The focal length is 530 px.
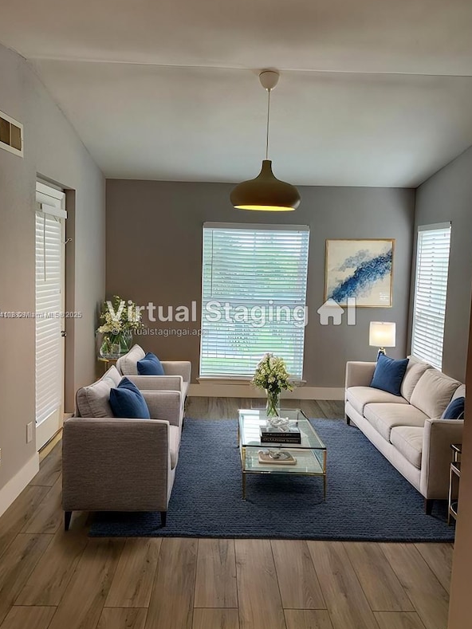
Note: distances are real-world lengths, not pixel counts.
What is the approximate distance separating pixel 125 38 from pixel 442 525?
3750 millimetres

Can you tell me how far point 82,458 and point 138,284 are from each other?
11.6 ft

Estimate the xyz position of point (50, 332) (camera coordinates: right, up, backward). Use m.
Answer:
(-1.66, -0.16, -4.71)

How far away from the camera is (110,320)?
5.90m

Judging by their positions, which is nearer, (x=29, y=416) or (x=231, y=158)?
(x=29, y=416)

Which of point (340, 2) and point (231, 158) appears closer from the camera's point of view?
point (340, 2)

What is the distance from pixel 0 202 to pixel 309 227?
13.2 ft

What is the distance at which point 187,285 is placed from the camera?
21.6 feet

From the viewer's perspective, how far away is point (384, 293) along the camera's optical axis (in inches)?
260

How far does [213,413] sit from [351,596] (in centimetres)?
341

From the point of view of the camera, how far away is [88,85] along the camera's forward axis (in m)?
4.21

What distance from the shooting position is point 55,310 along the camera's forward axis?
189 inches

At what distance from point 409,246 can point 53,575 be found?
5.38m

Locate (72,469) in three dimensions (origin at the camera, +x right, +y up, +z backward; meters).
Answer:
(-1.01, -0.96, -3.26)

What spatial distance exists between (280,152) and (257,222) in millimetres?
1176

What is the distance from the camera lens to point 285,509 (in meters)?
3.72

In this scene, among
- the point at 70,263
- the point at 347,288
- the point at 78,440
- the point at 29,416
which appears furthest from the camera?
the point at 347,288

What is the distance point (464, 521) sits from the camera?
7.28 feet

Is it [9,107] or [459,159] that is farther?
[459,159]

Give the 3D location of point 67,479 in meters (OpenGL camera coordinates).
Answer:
(-1.05, -1.02, -3.26)

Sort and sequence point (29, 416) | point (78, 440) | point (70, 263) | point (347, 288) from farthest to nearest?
1. point (347, 288)
2. point (70, 263)
3. point (29, 416)
4. point (78, 440)

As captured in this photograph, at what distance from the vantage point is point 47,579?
9.17 ft

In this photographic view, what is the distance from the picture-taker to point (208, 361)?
6.71m
